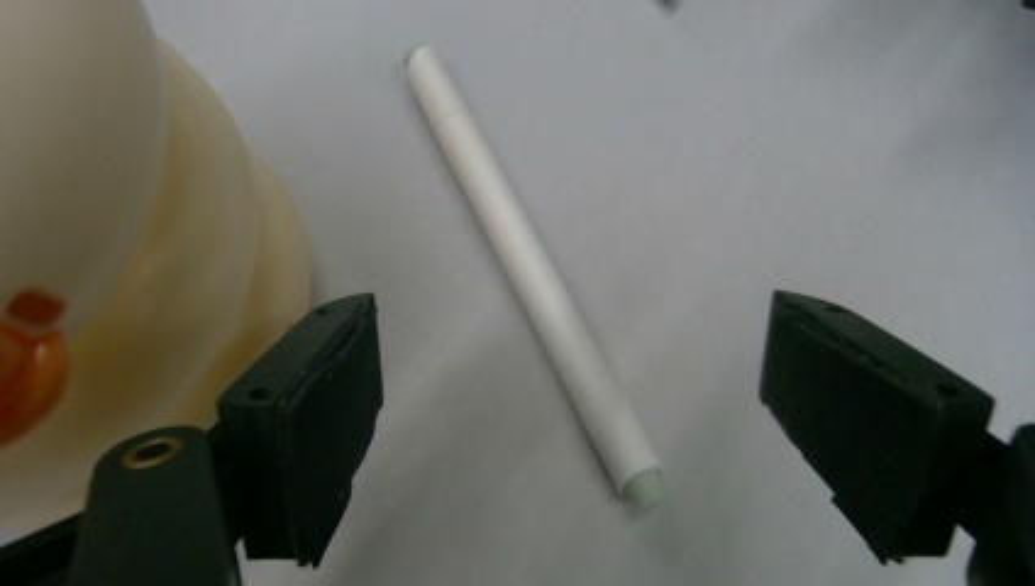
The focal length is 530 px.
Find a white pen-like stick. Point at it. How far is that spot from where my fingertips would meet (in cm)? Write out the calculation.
Where the fingertips would meet: pixel (563, 328), depth ≈ 11.4 cm
White pen-like stick: pixel (609, 421), depth ≈ 13.0 cm
Forward = object depth - fingertip depth = 13.0 - 11.4 = 1.6 cm
Right of the fingertips ≈ 1.3 cm
Down from the fingertips ≈ 2.4 cm
Total distance = sqrt(forward^2 + right^2 + down^2) = sqrt(1.6^2 + 1.3^2 + 2.4^2) = 3.2 cm
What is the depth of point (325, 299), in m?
0.147
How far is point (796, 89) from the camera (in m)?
0.180
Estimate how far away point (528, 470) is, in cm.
13.6
